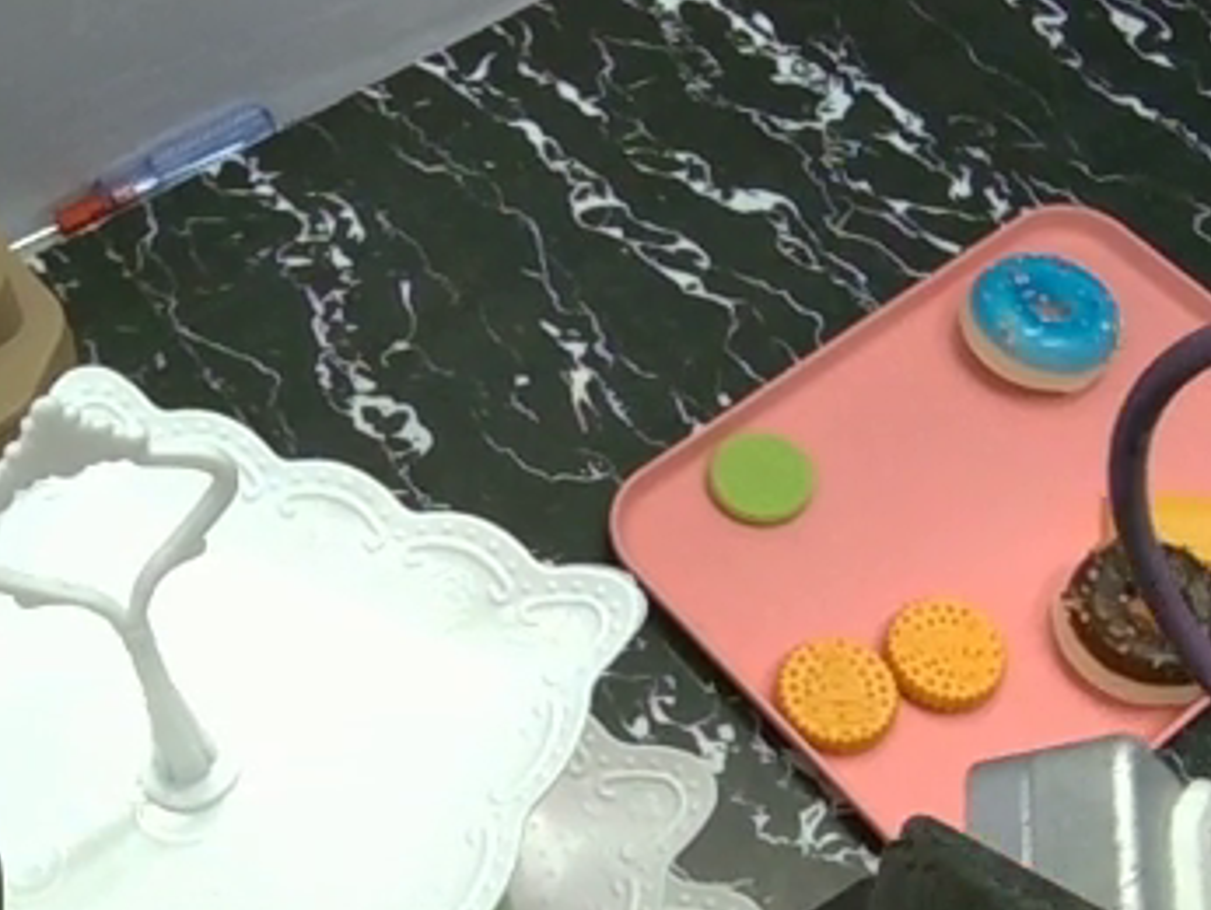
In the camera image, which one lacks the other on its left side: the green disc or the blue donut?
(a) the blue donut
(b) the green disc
b
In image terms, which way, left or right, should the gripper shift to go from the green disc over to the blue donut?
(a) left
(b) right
b
